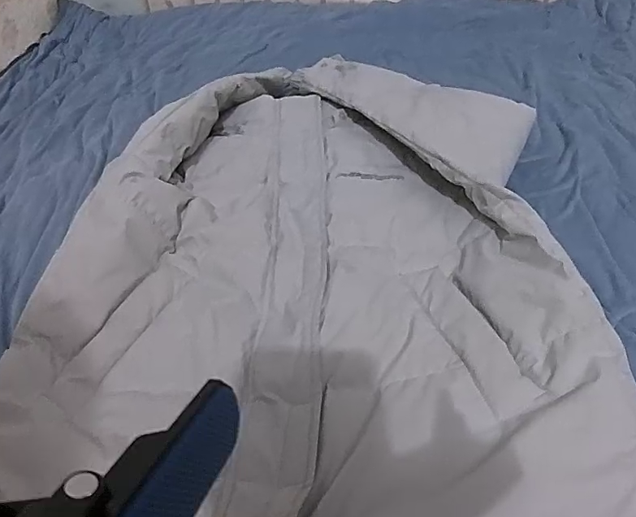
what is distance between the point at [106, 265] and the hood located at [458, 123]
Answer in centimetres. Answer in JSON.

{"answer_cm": 47.3}

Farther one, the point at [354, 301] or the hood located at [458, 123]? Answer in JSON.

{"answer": "hood located at [458, 123]"}

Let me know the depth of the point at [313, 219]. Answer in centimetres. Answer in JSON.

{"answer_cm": 58.8}

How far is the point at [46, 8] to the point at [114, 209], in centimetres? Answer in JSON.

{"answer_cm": 133.6}

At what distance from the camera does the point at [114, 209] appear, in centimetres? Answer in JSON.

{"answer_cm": 51.5}

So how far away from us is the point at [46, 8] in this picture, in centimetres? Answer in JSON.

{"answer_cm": 135.6}

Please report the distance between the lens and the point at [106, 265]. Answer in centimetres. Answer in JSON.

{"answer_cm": 49.1}

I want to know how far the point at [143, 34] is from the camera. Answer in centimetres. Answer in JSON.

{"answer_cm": 136.9}

